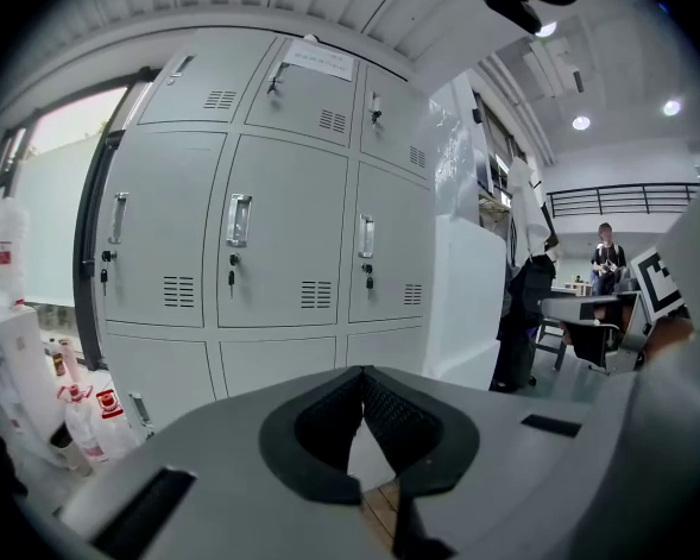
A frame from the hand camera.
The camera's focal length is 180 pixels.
distance camera to the spot at pixel (421,353):
556mm
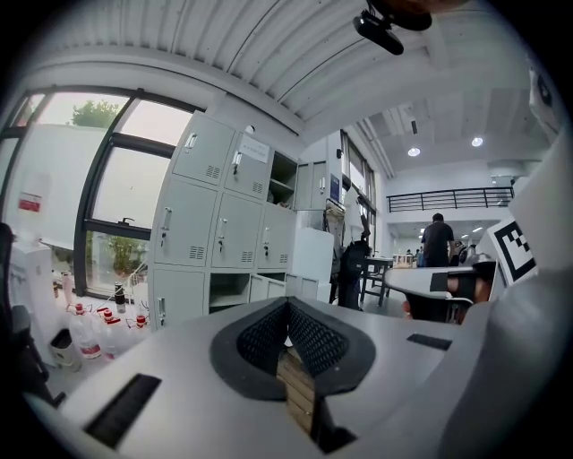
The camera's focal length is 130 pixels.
distance camera to the spot at pixel (271,192):
1159mm
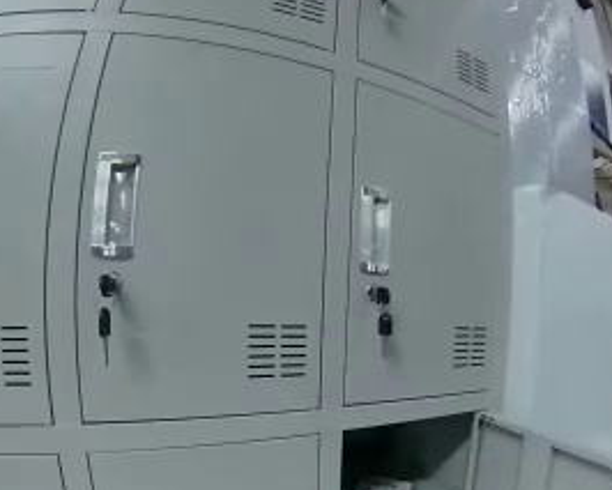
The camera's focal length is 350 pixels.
distance camera to the spot at pixel (486,219):
505mm
